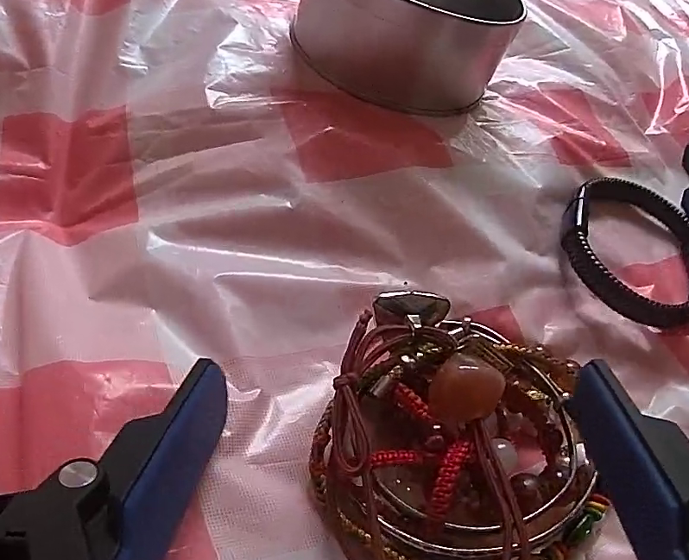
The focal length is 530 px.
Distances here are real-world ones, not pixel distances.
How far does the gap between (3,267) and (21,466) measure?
0.202 feet

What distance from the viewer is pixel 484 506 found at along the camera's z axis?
119 millimetres

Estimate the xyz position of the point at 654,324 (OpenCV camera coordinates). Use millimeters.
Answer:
(113, 19, 172)

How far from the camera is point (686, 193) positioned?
7.86 inches

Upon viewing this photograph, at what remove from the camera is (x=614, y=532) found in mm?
127

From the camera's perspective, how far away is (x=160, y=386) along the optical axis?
0.410 feet

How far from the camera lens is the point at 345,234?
0.563 feet

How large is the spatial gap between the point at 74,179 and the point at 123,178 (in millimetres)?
19

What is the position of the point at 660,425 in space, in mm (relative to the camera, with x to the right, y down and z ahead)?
(57, 28, 83)

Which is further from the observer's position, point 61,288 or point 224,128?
point 224,128

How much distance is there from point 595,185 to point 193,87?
171mm

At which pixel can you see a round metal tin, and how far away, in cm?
[407, 16], 17.9 cm

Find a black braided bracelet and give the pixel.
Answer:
[641,253]

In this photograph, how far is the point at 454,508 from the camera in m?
0.118

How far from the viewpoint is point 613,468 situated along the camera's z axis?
88 millimetres

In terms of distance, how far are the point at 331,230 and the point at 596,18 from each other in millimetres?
279

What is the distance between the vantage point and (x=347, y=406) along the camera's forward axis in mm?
123

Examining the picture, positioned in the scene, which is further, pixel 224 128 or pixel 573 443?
pixel 224 128

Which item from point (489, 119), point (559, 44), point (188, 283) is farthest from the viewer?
point (559, 44)

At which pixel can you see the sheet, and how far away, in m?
(54, 182), 0.164 m
